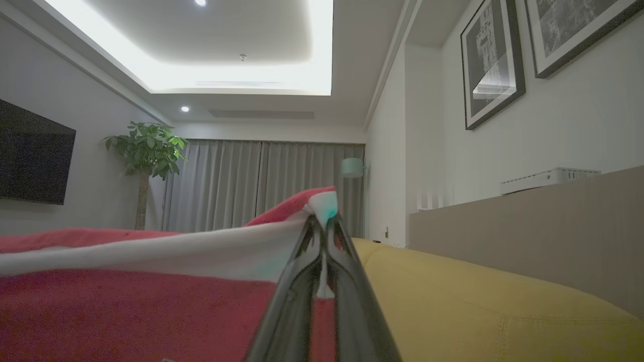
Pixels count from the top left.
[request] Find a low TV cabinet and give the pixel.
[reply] No low TV cabinet in view, so I can't say.
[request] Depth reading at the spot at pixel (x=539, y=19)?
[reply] 0.88 m or so.
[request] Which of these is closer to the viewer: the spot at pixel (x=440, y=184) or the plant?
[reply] The spot at pixel (x=440, y=184) sits closer.
